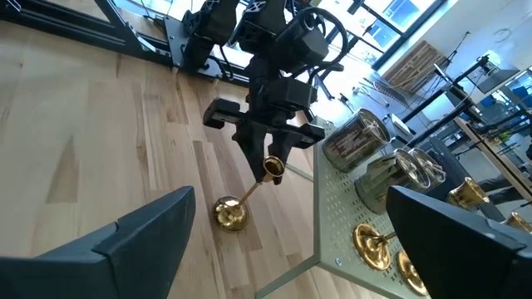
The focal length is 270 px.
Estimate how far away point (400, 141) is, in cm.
358.5
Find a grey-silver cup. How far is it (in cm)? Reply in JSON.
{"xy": [361, 137], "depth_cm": 42.9}
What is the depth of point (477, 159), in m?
2.66
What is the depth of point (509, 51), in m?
4.47
